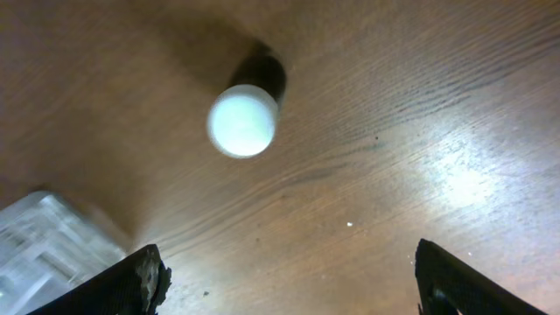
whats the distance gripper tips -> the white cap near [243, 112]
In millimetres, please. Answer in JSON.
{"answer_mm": 60}
